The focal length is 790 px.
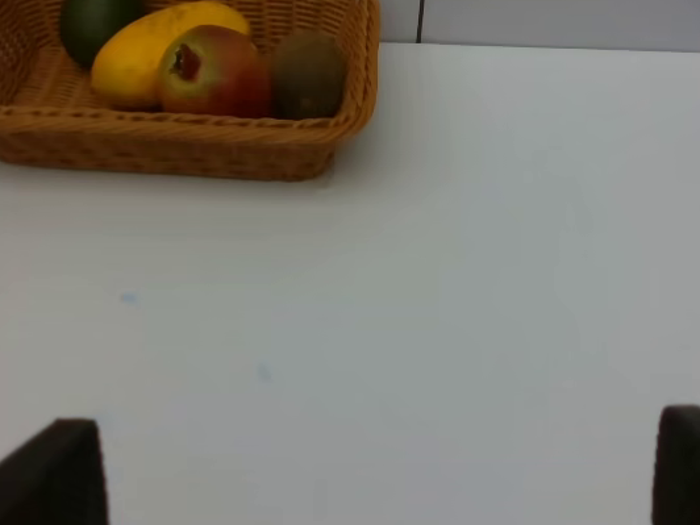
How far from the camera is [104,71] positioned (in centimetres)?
55.7

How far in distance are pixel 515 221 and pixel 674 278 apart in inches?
4.15

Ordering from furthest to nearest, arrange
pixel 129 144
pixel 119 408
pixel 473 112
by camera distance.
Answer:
pixel 473 112 > pixel 129 144 > pixel 119 408

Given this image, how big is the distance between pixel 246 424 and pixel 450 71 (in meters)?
0.359

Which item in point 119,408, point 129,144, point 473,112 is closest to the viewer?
point 119,408

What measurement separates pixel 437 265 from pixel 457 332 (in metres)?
0.054

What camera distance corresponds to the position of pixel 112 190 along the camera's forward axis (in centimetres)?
54.7

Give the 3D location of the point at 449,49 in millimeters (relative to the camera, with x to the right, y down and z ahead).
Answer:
(85, -182, 674)

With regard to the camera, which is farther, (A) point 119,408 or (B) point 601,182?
(B) point 601,182

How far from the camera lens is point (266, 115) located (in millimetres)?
548

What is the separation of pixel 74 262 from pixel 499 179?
0.292 meters

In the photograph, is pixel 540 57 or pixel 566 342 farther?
pixel 540 57

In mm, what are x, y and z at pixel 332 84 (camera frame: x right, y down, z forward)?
(-12, -125, 555)

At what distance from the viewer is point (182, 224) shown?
52.8cm

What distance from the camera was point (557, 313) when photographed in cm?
48.3

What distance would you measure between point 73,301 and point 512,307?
0.266 metres

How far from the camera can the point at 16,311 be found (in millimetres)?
476

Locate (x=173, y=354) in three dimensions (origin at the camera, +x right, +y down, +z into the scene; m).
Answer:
(-0.102, 0.053, 0.457)

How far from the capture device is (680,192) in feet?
1.830

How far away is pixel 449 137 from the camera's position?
1.953 feet

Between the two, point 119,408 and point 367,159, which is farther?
point 367,159

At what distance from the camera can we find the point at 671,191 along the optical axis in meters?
0.559

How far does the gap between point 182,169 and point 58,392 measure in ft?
0.591
